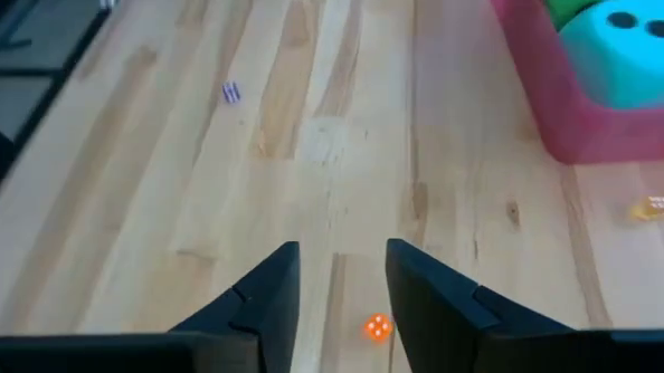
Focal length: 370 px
fingertip approach offset of the orange die seen at <378, 325> (cm) = 9.8
claw alignment to the orange die seen at <378, 325> (cm) = right: 3.1, then down: 10.5
tool-frame planar fingertip move to the teal die seen at <619, 37> (cm) = right: 17.9, then up: 7.1
forward gap from the fingertips along the tool axis to the pink tray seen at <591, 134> (cm) = 15.1
L/R of the pink tray w.r.t. gripper = right
the pink tray up/down from approach axis (gripper frame) (cm) = up: 1.0
the teal die seen at <619, 37> depth along approach from the fingertips (cm) = 15.1
